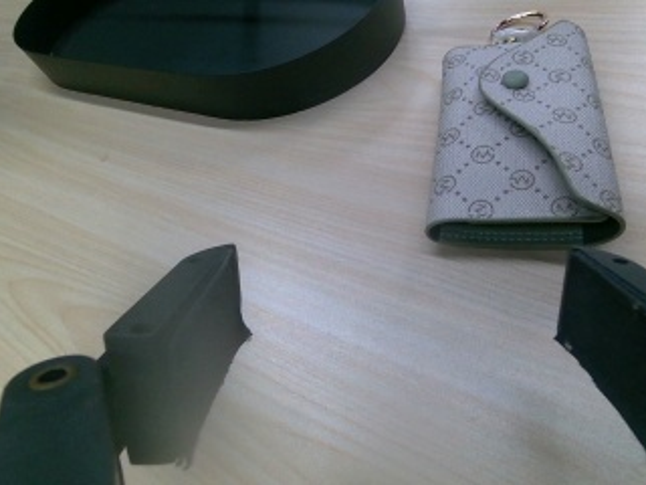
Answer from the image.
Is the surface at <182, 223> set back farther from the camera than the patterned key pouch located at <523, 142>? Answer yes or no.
Yes
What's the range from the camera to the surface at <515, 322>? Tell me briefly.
5.6 in from the camera.
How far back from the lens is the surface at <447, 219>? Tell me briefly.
Approximately 6.0 in.
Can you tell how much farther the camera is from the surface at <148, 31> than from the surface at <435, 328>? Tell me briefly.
Looks like 7.4 in.
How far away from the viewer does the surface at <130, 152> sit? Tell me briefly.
10.2 in or so.
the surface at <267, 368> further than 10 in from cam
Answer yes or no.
No
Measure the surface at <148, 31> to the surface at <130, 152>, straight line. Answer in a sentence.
That's roughly 5.4 in.
